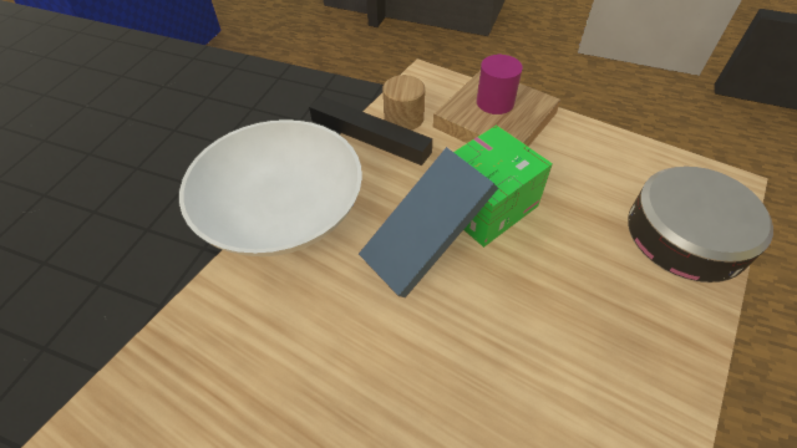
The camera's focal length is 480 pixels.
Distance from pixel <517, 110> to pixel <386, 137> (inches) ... 4.7
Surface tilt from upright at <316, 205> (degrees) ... 90
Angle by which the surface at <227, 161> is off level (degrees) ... 53
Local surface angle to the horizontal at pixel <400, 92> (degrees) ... 1
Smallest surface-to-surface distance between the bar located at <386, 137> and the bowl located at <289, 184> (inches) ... 1.4
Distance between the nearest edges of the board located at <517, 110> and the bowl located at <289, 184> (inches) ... 3.6
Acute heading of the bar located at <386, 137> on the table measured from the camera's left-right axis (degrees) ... 31
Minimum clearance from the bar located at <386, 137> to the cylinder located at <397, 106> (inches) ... 0.3
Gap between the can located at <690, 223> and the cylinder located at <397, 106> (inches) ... 7.4
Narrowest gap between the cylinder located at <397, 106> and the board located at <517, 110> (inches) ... 0.4
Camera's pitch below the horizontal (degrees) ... 52
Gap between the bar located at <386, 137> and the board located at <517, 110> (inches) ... 1.1
